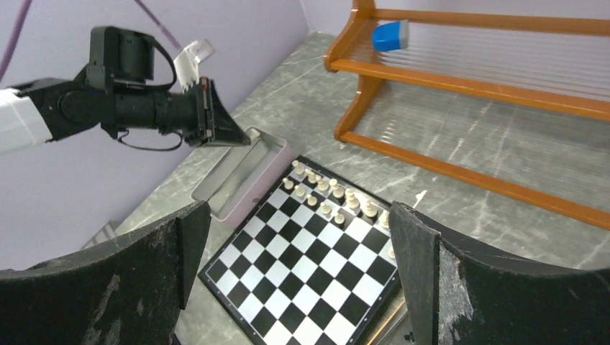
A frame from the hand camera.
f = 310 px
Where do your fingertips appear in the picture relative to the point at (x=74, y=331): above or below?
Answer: above
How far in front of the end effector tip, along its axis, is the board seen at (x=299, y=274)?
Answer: 10.2 cm
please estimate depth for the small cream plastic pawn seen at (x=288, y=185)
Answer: 56.6 cm
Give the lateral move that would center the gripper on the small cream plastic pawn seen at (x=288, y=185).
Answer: left 3.5 cm
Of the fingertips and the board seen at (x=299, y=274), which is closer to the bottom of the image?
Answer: the board seen at (x=299, y=274)
